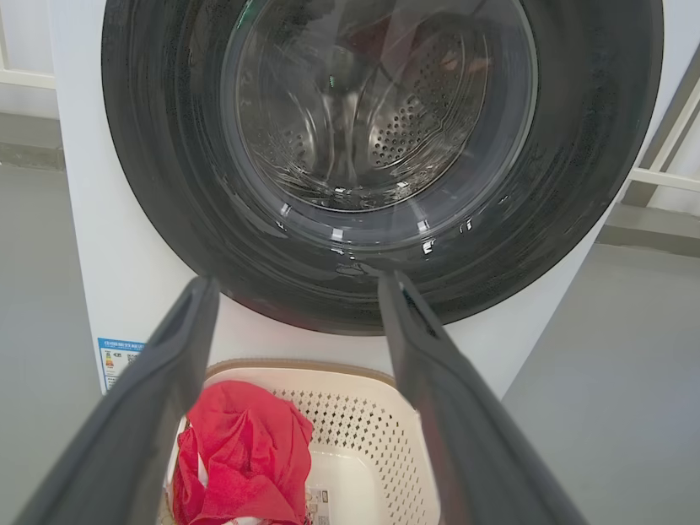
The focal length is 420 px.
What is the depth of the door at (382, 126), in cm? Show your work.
True size ≈ 44.9 cm
Opposite edges: (110, 126), (647, 126)
Apparent size = 647 − 110 = 537 px
Depth = focal length × true size / apparent size = 420 × 44.9 / 537 = 35.1 cm
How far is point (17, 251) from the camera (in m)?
0.799
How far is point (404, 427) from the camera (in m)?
0.496
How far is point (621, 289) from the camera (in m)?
1.040
